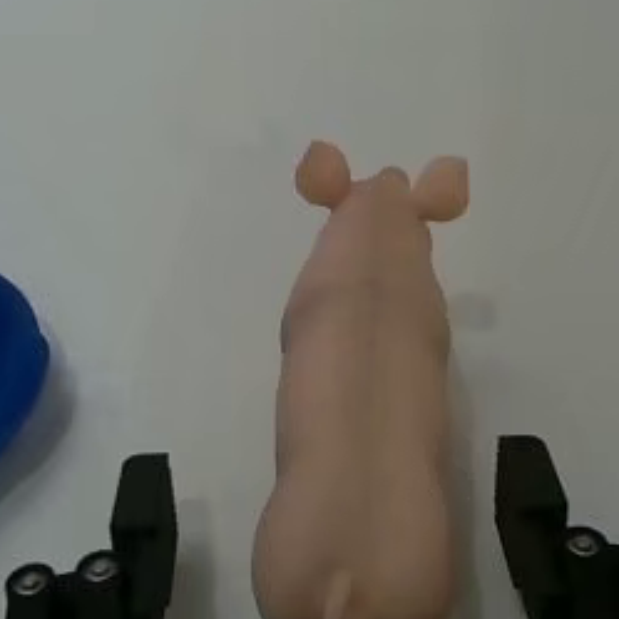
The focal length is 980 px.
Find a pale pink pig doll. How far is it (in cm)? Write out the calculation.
Pixel: (351, 570)
Endpoints: (279, 394), (447, 413)
Size in the image = sqrt((447 - 279)**2 + (413 - 394)**2) = 169 px
Physical size ~ 2.7 cm
Depth = focal length * physical size / size in the image = 980 * 2.7 / 169 = 15.7 cm
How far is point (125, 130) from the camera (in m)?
0.239
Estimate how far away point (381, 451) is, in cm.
15.1
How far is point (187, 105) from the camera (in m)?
0.243
